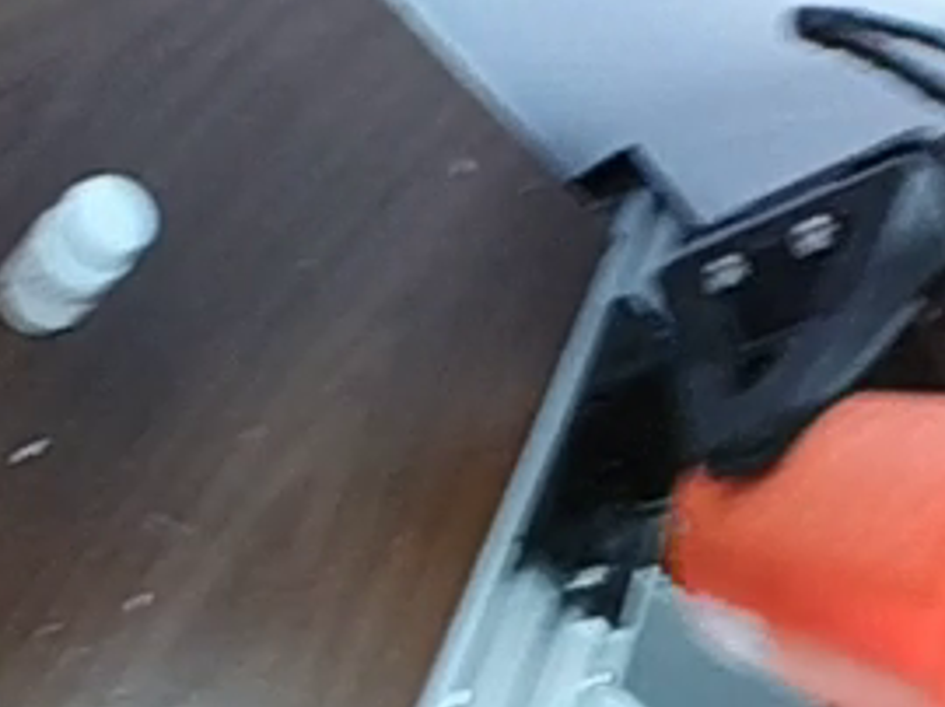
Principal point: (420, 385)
Where would the small white bottle be in the camera's coordinate system (x right, y up, z backward)? Give x, y, z in centimetres.
(-11.1, 4.7, -37.5)

